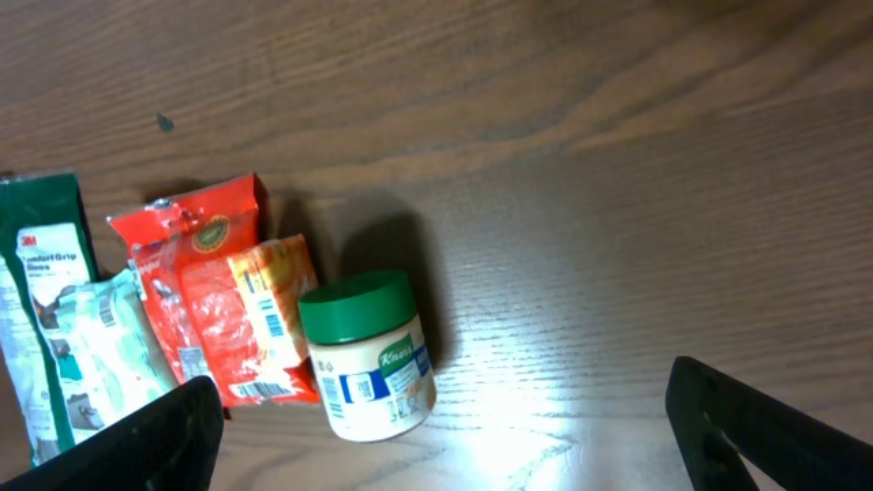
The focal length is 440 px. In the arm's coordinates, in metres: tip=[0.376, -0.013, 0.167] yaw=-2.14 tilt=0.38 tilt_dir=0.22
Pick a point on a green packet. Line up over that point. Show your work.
Green packet: pixel (47, 254)
Going straight down, the gripper lands at: (515, 255)
Error right in the picture ~ -0.371 m
Error up in the picture ~ -0.019 m
Picture right, in the arm's axes = (cos(yaw), sin(yaw)) = (cos(-2.14), sin(-2.14)) = (-0.539, -0.842)
Picture up, in the arm's axes = (-sin(yaw), cos(yaw)) = (0.842, -0.539)
Move = error right * picture right + error up * picture up = -0.371 * (-0.539, -0.842) + (-0.019) * (0.842, -0.539) = (0.184, 0.323) m
Target = tip + move = (0.376, -0.013) + (0.184, 0.323) = (0.560, 0.310) m
Length of the move = sqrt(0.184**2 + 0.323**2) = 0.372 m
Lined up before the move (within 0.02 m)? 0.372 >= 0.02, so no
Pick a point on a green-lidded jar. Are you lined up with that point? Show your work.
Green-lidded jar: pixel (359, 314)
Going straight down, the gripper lands at: (515, 255)
Error right in the picture ~ -0.073 m
Error up in the picture ~ -0.024 m
Picture right, in the arm's axes = (cos(yaw), sin(yaw)) = (cos(-2.14), sin(-2.14)) = (-0.539, -0.842)
Picture up, in the arm's axes = (-sin(yaw), cos(yaw)) = (0.842, -0.539)
Move = error right * picture right + error up * picture up = -0.073 * (-0.539, -0.842) + (-0.024) * (0.842, -0.539) = (0.019, 0.074) m
Target = tip + move = (0.376, -0.013) + (0.019, 0.074) = (0.395, 0.061) m
Length of the move = sqrt(0.019**2 + 0.074**2) = 0.076 m
Lined up (within 0.02 m)? 0.076 >= 0.02, so no
